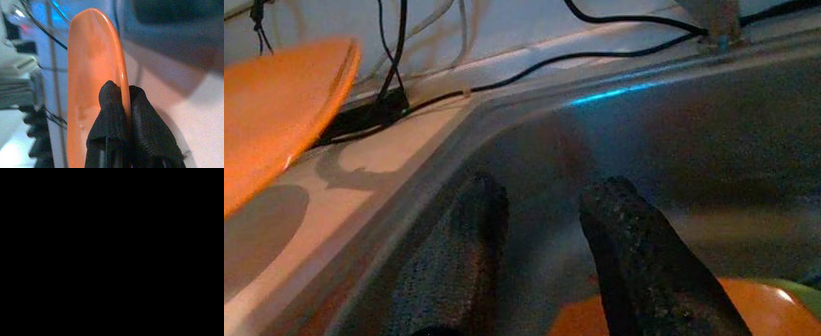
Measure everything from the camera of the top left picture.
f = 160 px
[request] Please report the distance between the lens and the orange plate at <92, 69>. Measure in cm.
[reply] It's about 17.5 centimeters away.
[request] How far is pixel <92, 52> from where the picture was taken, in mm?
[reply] I'd estimate 166 millimeters.
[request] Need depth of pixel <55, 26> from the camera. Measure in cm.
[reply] It's about 41.0 centimeters away.
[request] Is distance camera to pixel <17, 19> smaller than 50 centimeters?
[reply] Yep
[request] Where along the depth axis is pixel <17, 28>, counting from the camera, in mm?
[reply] Approximately 427 millimeters.
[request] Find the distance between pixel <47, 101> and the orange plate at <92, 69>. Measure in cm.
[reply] 35.9 centimeters
